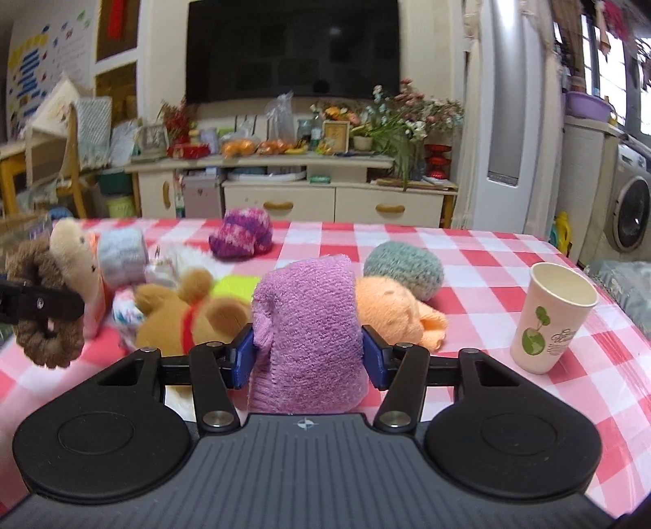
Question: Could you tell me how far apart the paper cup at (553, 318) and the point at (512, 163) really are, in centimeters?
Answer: 158.2 centimeters

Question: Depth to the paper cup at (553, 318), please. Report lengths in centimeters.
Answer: 18.3 centimeters

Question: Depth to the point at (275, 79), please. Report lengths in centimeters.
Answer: 135.9 centimeters

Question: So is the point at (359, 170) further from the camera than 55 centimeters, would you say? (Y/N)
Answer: Y

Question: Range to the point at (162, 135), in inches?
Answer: 58.3 inches

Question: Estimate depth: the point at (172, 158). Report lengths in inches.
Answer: 56.6 inches

